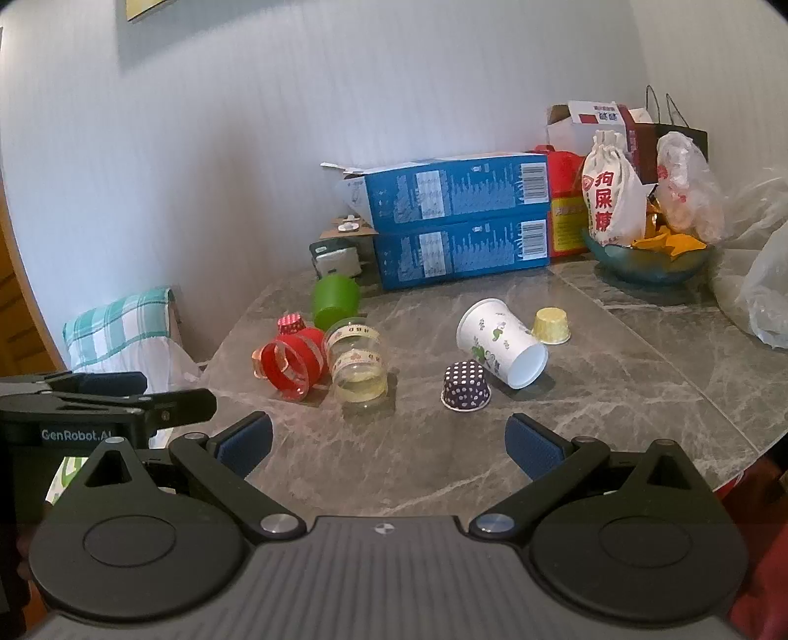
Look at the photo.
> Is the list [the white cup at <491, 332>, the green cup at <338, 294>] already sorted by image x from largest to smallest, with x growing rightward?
yes
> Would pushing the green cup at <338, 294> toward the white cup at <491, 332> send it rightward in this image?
yes
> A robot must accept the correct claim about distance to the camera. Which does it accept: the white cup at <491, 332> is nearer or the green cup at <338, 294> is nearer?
the white cup is nearer
